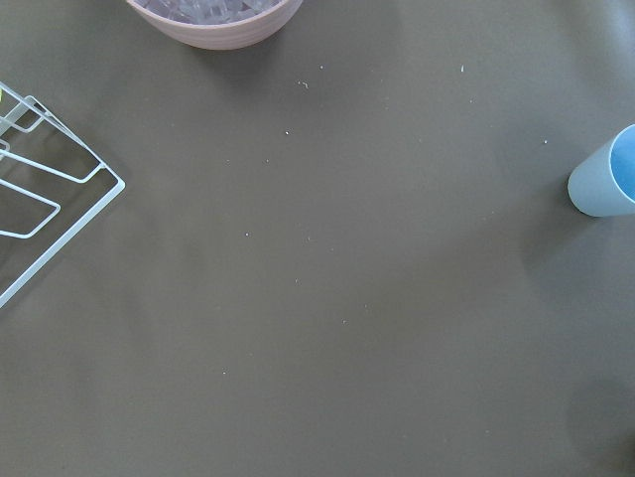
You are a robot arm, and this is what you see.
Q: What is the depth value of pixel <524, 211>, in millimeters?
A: 459
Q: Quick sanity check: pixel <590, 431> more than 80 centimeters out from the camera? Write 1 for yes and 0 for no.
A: 0
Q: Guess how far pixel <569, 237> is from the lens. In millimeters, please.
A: 457
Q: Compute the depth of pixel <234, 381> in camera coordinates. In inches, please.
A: 16.7
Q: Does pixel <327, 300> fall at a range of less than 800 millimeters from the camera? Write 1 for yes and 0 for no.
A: 1
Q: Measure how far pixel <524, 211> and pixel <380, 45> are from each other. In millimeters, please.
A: 224
